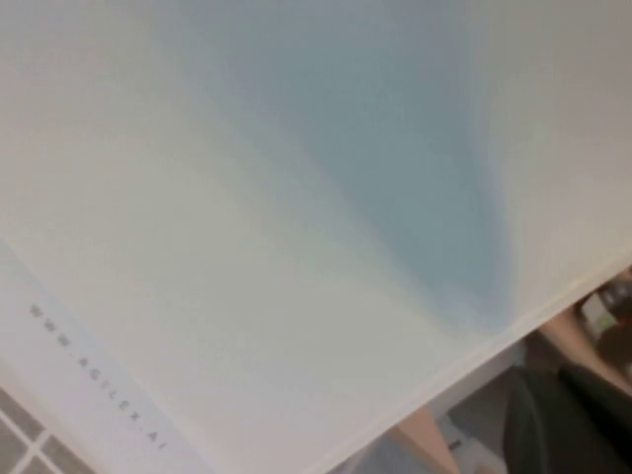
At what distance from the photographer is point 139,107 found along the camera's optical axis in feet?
0.446

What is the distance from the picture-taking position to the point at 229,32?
5.03 inches

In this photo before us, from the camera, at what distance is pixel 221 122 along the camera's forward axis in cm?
13.3

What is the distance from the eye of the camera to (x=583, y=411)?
9.7 centimetres

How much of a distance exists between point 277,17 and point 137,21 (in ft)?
0.103

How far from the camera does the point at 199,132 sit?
135 millimetres

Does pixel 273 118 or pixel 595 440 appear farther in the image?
pixel 273 118

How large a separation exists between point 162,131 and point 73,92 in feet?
0.075

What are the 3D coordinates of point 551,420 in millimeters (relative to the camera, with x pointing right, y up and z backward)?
(36, -26, -93)

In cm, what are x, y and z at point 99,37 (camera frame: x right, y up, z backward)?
(-4.8, 4.7, -13.4)

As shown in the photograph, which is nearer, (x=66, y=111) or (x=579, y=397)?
(x=579, y=397)

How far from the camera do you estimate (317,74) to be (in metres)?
0.126

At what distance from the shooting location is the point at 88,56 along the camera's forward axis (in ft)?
0.445

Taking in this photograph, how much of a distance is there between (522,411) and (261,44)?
8.8 centimetres

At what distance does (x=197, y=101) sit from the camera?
133 mm

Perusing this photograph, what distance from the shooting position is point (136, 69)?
13.4 cm

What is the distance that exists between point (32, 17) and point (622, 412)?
143mm

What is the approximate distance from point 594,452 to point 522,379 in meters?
0.026

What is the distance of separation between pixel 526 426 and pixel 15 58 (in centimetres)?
13.3

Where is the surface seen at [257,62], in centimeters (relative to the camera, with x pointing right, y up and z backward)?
(-1.2, 4.0, -12.8)
